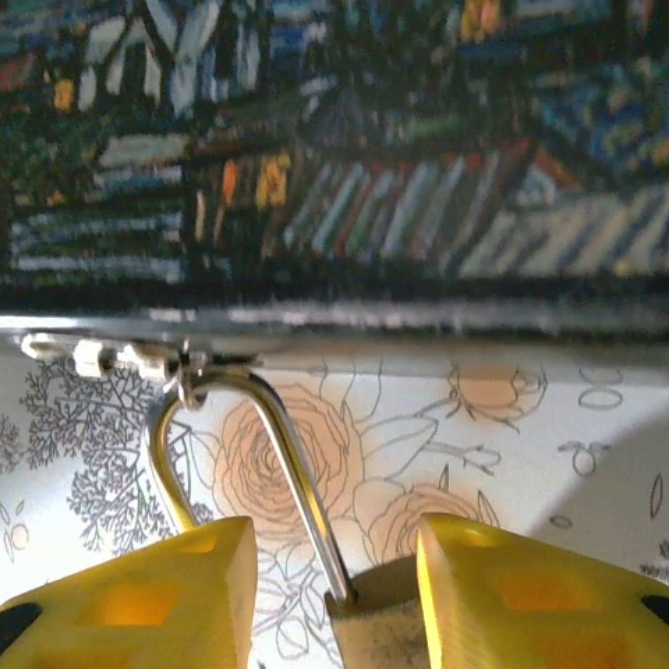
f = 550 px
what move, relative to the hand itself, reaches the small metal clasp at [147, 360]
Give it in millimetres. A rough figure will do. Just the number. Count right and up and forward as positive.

(-26, 38, -4)

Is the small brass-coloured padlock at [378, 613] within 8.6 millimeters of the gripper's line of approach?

no

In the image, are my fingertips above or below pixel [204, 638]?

above

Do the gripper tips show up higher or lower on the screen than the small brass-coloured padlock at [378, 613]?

higher

